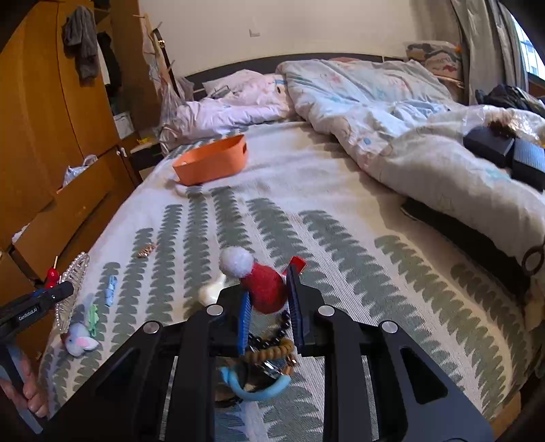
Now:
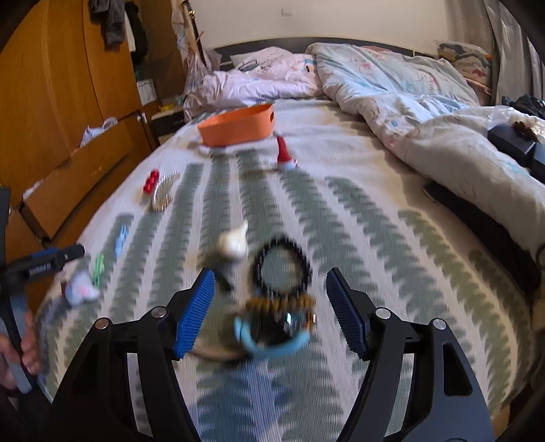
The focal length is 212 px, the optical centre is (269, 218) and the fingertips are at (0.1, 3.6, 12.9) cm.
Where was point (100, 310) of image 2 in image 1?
[101, 360]
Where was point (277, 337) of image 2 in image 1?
[262, 380]
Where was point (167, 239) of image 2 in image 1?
[154, 289]
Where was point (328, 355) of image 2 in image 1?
[313, 392]
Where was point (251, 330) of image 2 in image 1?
[238, 376]
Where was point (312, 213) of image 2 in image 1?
[287, 254]
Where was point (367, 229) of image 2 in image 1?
[343, 266]
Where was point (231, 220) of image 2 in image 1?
[211, 267]
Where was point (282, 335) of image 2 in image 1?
[266, 377]
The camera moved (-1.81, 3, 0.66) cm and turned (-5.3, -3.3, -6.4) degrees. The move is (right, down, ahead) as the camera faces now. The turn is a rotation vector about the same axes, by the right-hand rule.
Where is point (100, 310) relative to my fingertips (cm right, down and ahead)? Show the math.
In image 1: (101, 360)
Lens distortion: too large to triangulate
Estimated depth ~ 18.2 cm
Right of the camera ~ -21.1 cm
Down from the camera ~ 11.6 cm
From the fingertips = (right, down, depth) - fingertips = (-21.1, 11.6, 18.2) - (0.1, 3.6, 12.9) = (-21.2, 8.0, 5.3) cm
Between the fingers? no
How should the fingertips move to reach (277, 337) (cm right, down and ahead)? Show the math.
In image 1: (262, 380)
Lens distortion: too large to triangulate
Estimated depth ~ 14.2 cm
Right of the camera ~ 0.6 cm
Down from the camera ~ 9.0 cm
From the fingertips = (right, down, depth) - fingertips = (0.6, 9.0, 14.2) - (0.1, 3.6, 12.9) = (0.5, 5.4, 1.3) cm
Between the fingers? no
